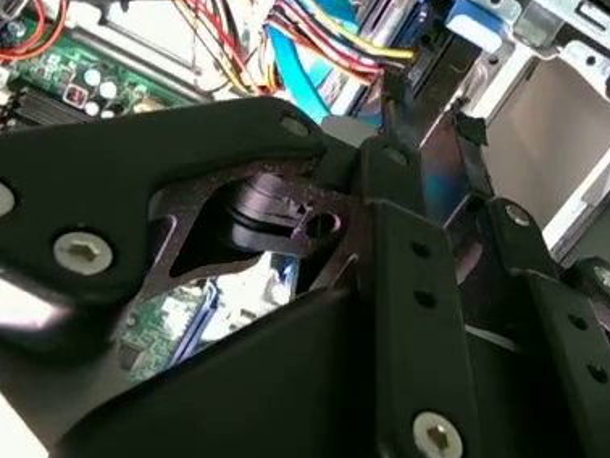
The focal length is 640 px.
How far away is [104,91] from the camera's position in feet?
1.15

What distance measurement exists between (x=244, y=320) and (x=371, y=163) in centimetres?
33.4

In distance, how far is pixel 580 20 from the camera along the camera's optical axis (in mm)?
170

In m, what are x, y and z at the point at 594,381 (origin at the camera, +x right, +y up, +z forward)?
(0.038, -0.020, 0.081)

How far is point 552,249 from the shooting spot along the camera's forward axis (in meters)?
0.21

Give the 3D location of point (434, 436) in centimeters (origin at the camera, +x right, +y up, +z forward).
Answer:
(1.3, -2.1, 6.6)

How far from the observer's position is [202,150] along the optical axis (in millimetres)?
93

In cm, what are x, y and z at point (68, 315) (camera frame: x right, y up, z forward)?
(-2.3, -0.8, 6.7)

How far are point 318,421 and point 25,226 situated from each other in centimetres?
3.7

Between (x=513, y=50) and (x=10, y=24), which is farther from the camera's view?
(x=10, y=24)

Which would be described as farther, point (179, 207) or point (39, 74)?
point (39, 74)

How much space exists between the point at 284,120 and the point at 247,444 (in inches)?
2.39

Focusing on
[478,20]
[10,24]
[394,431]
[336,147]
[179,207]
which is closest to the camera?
[394,431]

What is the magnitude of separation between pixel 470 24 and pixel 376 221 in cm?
11.0

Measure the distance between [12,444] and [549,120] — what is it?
0.870 feet

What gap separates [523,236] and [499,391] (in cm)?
4.2

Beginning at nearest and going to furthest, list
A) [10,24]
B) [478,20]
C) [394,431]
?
[394,431]
[478,20]
[10,24]

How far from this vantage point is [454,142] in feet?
0.48

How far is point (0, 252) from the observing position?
0.07 metres

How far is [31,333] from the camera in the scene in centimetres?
6.9

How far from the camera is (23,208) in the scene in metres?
0.07

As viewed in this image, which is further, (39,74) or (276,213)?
(39,74)

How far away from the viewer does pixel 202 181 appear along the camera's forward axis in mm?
91
